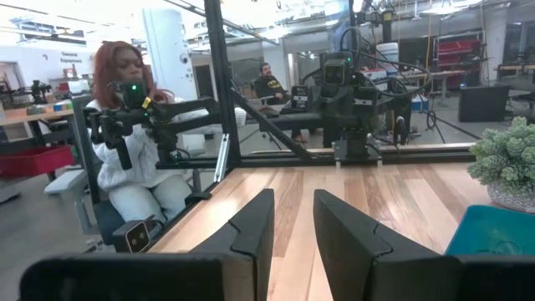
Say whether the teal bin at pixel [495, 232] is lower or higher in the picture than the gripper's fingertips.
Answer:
lower
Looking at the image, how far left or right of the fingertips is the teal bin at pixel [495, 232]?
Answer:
right: 27.2 cm
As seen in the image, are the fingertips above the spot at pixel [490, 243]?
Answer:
yes
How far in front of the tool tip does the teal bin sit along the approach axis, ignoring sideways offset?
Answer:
18.3 cm
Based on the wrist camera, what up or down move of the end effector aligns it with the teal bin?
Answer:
down: 15.5 cm
